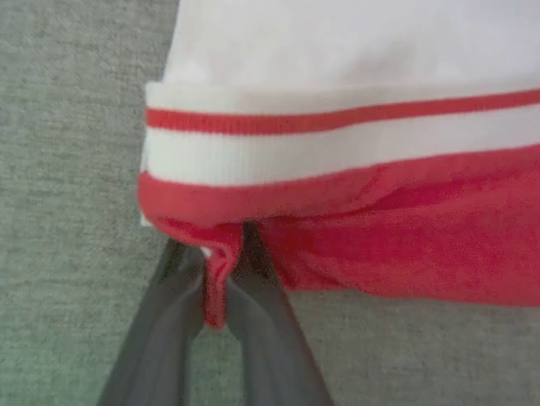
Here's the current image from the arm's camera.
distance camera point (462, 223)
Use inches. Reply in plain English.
4.1 in or so.

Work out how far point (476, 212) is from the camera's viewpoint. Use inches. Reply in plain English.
4.1 in from the camera.

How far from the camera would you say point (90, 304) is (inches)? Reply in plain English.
About 3.5 in from the camera.

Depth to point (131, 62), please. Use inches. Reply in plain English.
Close to 3.8 in.

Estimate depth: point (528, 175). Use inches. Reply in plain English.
It's roughly 4.2 in from the lens.

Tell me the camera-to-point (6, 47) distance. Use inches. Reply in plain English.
About 3.5 in from the camera.

